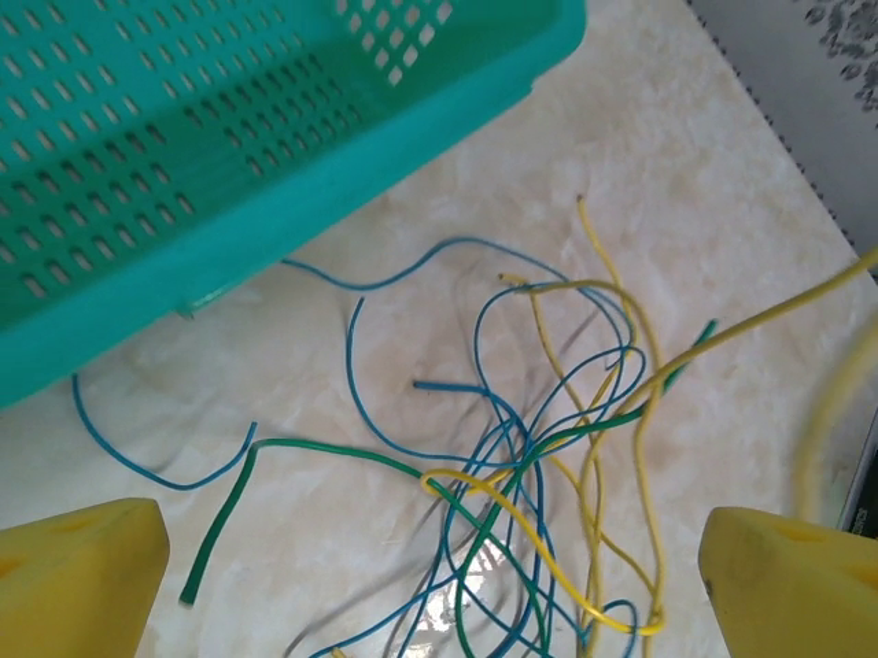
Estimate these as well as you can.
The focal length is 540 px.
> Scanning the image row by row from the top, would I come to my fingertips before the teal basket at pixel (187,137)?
No.
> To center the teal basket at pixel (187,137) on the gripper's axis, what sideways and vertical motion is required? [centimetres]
Left: 10.6 cm, up: 4.7 cm.
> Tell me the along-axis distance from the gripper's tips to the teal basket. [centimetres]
17.2 cm.
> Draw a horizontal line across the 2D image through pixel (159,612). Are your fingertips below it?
No.
